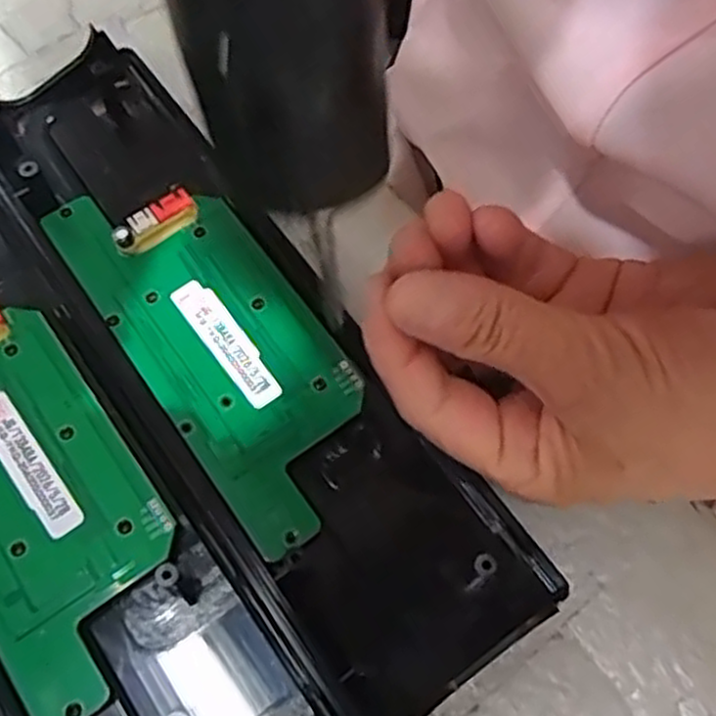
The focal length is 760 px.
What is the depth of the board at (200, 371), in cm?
23.6
